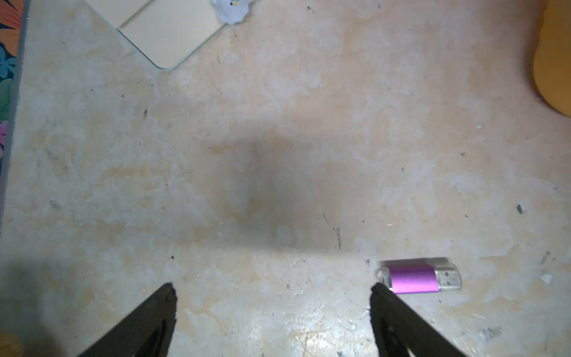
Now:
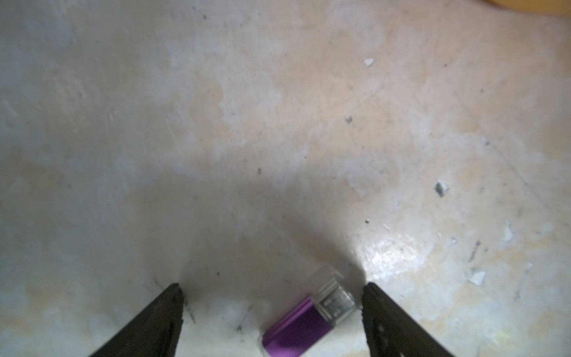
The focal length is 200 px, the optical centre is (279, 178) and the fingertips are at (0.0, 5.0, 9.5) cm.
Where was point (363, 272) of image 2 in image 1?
[460, 248]
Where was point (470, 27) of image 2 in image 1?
[545, 122]
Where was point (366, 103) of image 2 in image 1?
[474, 147]
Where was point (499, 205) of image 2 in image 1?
[564, 230]
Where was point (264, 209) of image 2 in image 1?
[401, 191]
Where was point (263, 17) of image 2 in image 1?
[421, 94]
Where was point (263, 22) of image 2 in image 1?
[420, 97]
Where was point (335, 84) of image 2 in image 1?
[456, 133]
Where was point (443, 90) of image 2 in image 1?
[525, 151]
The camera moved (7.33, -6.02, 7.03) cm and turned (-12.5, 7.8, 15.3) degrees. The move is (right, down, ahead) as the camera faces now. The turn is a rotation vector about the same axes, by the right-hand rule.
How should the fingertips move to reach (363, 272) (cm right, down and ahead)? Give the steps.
In image 1: (460, 248)
Lens distortion: small
Corrected for the turn = (460, 248) rotated by (12.5, -7.8, -15.3) degrees = (417, 158)
Disparity in y = 158 − 272 = -114 px
Pixels from centre = 158 − 178 = -20 px
Depth = (focal length × move down − pixels from centre × move ahead) / disparity = (200 × (-6.02) − (-20) × 7.03) / (-114) = (-1204 − (-140.6)) / (-114) = -1063.4 / (-114) = 9.3 cm
Right of the camera ≈ 3.9 cm
Down from the camera ≈ 4.1 cm
From the fingertips = (right, down, depth) − fingertips = (3.9, 4.1, 9.3) − (0.0, 5.0, 9.5) = (3.9, -0.9, -0.2) cm
Would the fingertips close on that exact spot? maybe
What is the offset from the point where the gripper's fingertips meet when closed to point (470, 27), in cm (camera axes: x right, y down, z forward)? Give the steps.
In image 1: (545, 122)
Lens distortion: small
Corrected for the turn = (545, 122) rotated by (12.5, -7.8, -15.3) degrees = (479, 19)
Disparity in x = 479 − 470 = 9 px, too small to triangulate
Estimated depth ≈ 7.9 cm
Right of the camera ≈ 7.6 cm
Down from the camera ≈ -5.6 cm
From the fingertips = (right, down, depth) − fingertips = (7.6, -5.6, 7.9) − (0.0, 5.0, 9.5) = (7.6, -10.6, -1.6) cm
Would the fingertips close on that exact spot? no
